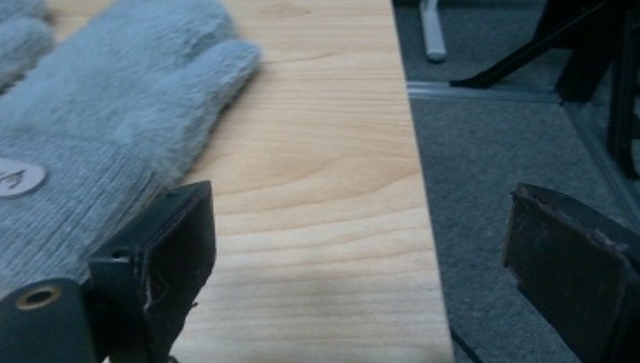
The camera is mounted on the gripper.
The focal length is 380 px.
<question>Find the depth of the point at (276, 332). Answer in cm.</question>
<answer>approximately 12.1 cm</answer>
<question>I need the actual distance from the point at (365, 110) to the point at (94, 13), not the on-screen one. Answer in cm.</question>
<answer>approximately 23.5 cm</answer>
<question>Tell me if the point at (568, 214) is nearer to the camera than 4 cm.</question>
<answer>no</answer>
